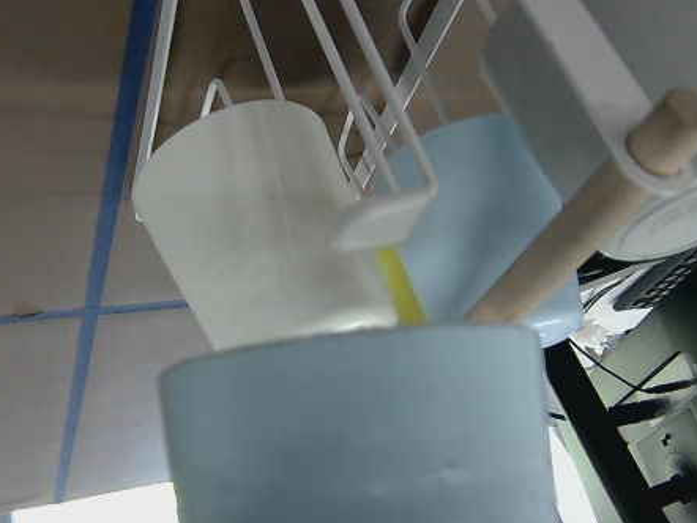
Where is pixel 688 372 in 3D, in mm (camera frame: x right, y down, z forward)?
(320, 105, 704)

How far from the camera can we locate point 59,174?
353mm

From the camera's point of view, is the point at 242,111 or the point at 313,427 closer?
the point at 313,427

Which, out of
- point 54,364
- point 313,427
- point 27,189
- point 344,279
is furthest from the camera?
point 54,364

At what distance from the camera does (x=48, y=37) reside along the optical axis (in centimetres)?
28.6

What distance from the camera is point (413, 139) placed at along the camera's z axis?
19.0 centimetres

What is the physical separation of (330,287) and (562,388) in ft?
1.997

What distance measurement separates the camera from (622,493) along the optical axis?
2.339 ft

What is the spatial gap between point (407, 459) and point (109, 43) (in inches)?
10.16

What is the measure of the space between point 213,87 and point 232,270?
0.435 feet

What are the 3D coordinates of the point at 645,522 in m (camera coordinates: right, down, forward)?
(0.277, 0.244, 0.694)

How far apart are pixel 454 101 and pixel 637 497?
1.593ft

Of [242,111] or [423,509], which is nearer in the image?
[423,509]

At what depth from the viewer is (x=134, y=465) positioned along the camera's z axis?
0.742 metres

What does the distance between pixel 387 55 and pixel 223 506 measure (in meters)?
0.287

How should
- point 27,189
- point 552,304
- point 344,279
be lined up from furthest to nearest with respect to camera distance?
point 27,189 → point 552,304 → point 344,279

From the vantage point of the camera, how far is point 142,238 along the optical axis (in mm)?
419

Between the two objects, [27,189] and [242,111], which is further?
[27,189]

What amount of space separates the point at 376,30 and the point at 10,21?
0.158 metres

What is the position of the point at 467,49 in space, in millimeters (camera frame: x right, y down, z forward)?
(60, -107, 372)

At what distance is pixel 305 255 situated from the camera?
21.8cm

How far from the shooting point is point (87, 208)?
0.382 m

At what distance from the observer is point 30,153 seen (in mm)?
335
